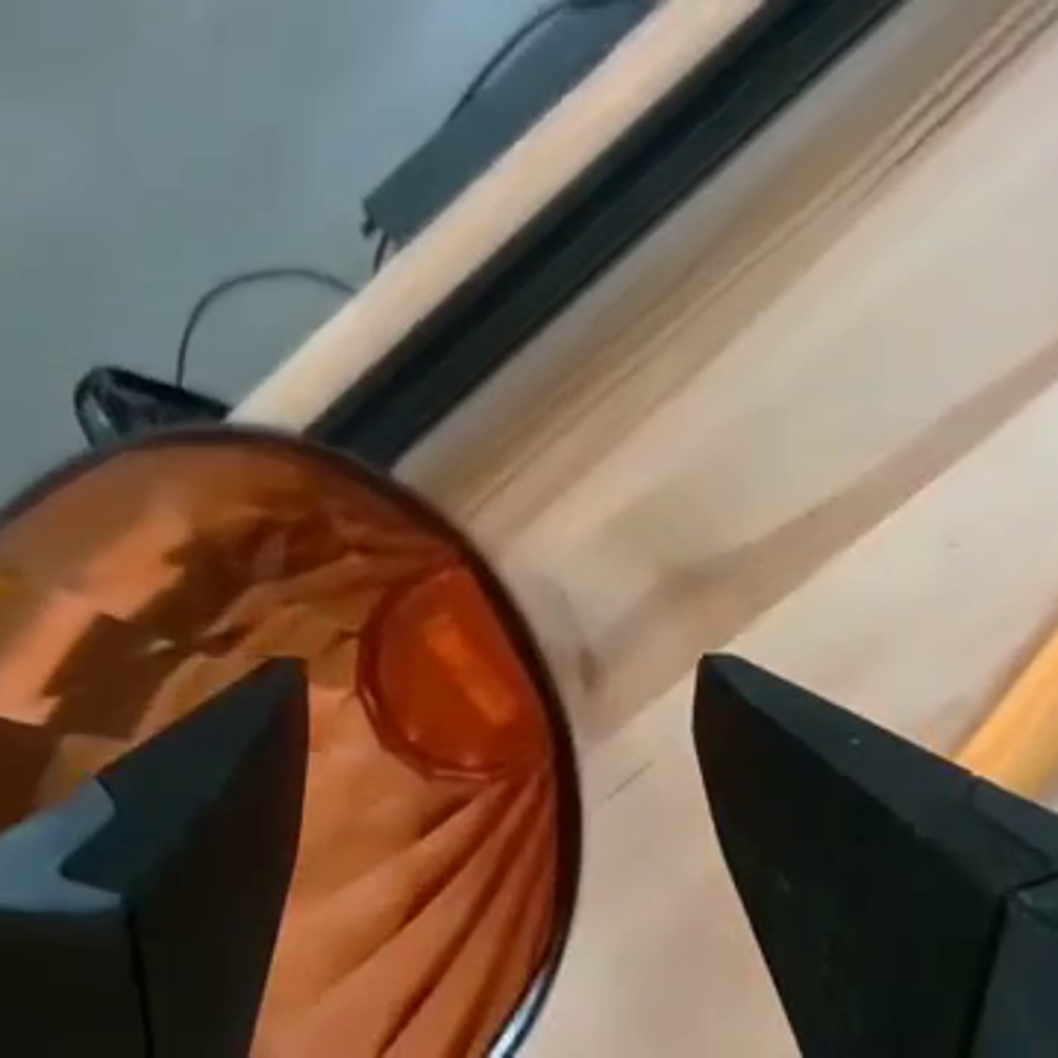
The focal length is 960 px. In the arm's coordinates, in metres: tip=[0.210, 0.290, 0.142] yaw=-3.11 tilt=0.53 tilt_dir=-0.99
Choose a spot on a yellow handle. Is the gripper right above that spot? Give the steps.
Yellow handle: pixel (1056, 700)
Where the gripper would land: (630, 659)
Offset right in the image ≈ 0.098 m
Offset up in the image ≈ -0.009 m
Image right, in the arm's axes = (cos(yaw), sin(yaw)) = (cos(-3.11), sin(-3.11)) = (-1.000, -0.032)
Image up, in the arm's axes = (-sin(yaw), cos(yaw)) = (0.032, -1.000)
Move = offset right · image right + offset up · image up = 0.098 · (-1.000, -0.032) + (-0.009) · (0.032, -1.000) = (-0.098, 0.006) m
Goal = tip + move = (0.210, 0.290) + (-0.098, 0.006) = (0.112, 0.296) m
Distance to move = √((-0.098)² + 0.006²) = 0.098 m
Lined up (within 0.02 m)? 0.098 ≥ 0.02, so no
